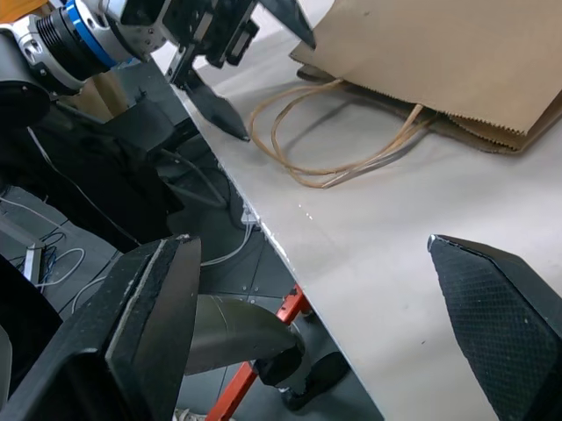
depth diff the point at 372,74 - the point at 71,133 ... -589 mm
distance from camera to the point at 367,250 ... 190 mm
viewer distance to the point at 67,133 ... 824 mm
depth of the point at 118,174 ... 917 mm
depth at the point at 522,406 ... 64 mm
